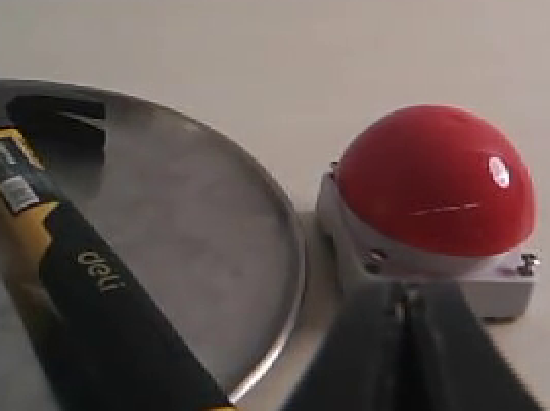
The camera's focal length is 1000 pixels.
What is the distance between the camera and the glossy domed red button at (428, 174)? Roughly is fine. Spell it out. Four hundred thirty-nine millimetres.
Width of the glossy domed red button at (428, 174) please. Roughly is fine. Spell it out. Eighty-seven millimetres.
